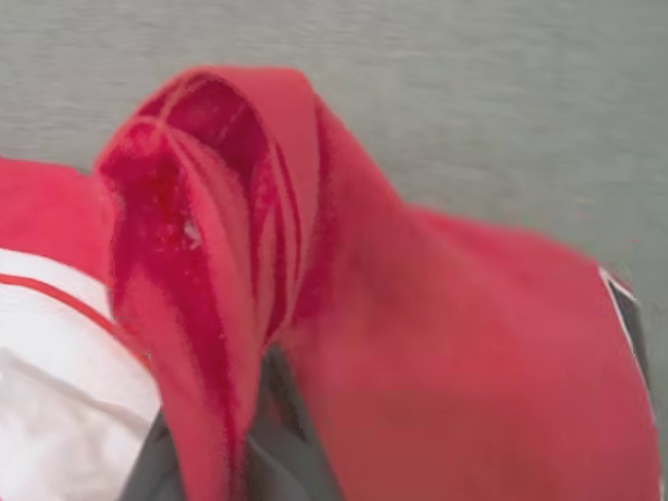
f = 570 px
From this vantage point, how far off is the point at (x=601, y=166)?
About 21.8 cm.
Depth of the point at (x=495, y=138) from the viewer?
Close to 21.9 cm.
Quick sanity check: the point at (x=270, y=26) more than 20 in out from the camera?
No
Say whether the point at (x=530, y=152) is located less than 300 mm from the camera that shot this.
Yes
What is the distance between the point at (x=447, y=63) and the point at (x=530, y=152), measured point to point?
I get 4.7 cm.
